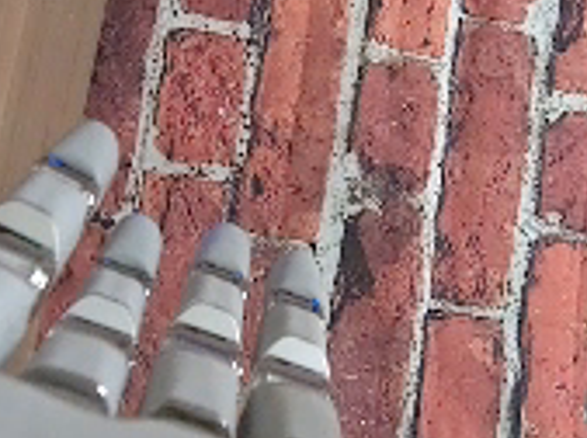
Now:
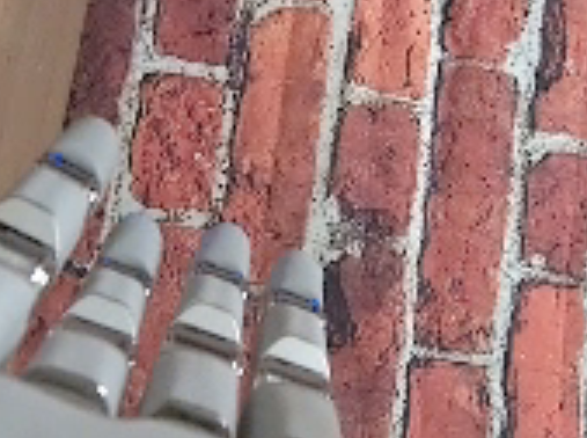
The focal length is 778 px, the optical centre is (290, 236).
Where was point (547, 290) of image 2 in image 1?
[561, 247]
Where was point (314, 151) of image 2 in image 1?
[335, 107]
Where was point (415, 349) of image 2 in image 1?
[432, 302]
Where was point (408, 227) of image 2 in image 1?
[426, 183]
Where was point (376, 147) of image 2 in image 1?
[396, 105]
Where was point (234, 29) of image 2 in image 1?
out of view
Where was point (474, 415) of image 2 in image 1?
[488, 367]
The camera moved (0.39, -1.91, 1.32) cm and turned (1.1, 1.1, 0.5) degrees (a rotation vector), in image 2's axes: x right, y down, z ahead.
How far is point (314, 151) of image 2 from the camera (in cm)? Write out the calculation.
Match in image 1: (335, 107)
Lens distortion: small, but non-square pixels can throw off triangulation
Depth ≈ 52.4 cm
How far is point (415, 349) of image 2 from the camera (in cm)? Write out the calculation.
Match in image 1: (432, 302)
Lens distortion: small, but non-square pixels can throw off triangulation
Depth ≈ 52.2 cm
